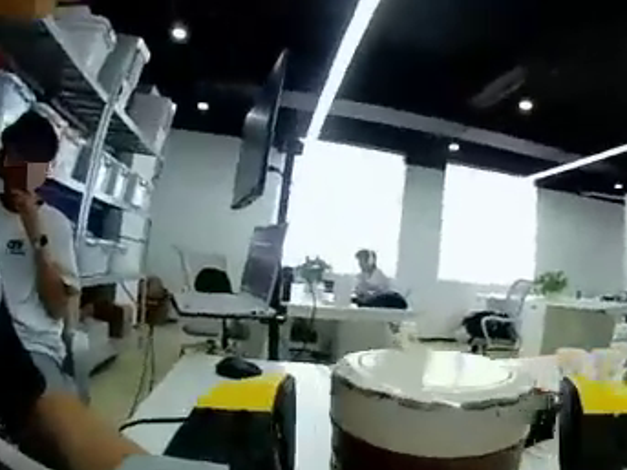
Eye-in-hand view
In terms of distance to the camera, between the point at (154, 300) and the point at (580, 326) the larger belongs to the point at (154, 300).
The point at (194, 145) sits 480 centimeters from the camera.
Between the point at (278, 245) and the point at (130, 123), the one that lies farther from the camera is the point at (130, 123).
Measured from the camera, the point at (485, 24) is 241 centimeters away.
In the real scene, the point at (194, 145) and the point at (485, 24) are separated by 374 centimeters, point to point.
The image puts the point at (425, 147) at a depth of 478 centimeters.
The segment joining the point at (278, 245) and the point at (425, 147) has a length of 418 centimeters.
